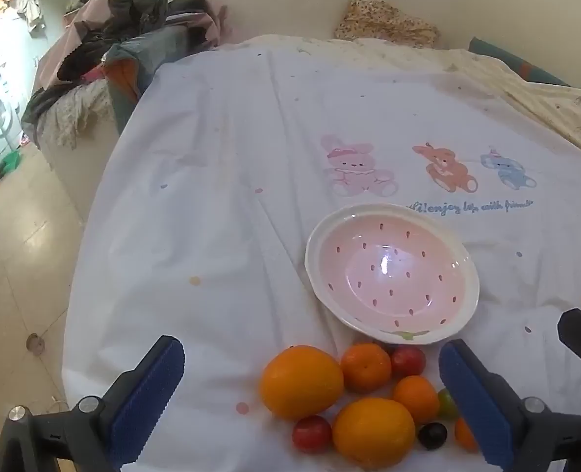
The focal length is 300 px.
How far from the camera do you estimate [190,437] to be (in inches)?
6.99

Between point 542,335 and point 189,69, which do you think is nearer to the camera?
point 542,335

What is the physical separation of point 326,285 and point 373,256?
8.2 cm

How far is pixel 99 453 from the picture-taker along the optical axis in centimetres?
4.5

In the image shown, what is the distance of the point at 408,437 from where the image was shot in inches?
6.37

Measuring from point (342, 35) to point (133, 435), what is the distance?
178.4cm

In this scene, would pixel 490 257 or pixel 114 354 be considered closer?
pixel 114 354

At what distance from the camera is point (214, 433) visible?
0.606ft

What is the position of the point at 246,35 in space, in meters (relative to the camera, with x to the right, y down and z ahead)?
(-0.243, -1.039, 1.305)

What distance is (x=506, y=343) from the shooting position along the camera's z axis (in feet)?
0.785

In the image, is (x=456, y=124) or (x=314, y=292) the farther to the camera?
(x=456, y=124)

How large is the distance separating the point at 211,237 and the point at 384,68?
2.889 ft

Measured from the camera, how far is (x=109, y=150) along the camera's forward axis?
0.687 m

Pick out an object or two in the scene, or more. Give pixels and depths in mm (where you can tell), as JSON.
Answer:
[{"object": "pink strawberry-pattern bowl", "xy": [392, 273], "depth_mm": 329}, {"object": "floor", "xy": [15, 258]}]

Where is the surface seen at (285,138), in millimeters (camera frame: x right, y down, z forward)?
(-10, -162, 488)

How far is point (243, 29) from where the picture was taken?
1.278 metres

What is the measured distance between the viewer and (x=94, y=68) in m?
0.565

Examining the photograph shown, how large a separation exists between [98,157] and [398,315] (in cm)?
82.0
